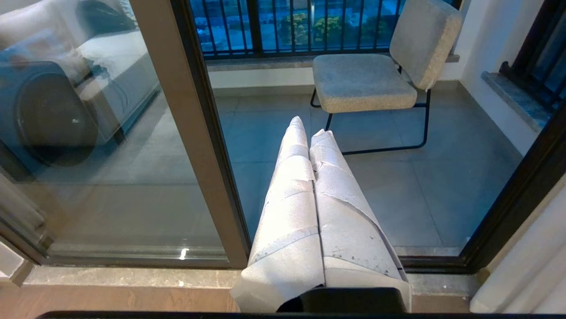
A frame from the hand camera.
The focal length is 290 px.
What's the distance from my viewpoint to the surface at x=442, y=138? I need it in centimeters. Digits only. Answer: 154.3
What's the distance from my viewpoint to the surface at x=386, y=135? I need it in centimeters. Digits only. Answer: 158.5
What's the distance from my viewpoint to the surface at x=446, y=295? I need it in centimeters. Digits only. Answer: 101.2
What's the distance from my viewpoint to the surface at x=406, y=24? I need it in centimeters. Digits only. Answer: 146.8
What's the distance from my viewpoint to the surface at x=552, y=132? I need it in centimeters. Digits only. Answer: 64.4
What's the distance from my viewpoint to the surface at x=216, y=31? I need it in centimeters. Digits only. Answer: 206.9
